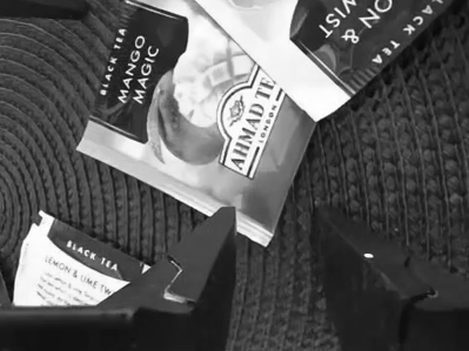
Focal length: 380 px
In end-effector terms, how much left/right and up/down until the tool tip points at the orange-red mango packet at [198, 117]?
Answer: left by 2.6 cm, then up by 2.8 cm
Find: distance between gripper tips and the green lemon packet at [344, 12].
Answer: about 6.0 cm
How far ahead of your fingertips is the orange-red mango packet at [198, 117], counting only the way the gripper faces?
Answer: about 1.7 cm
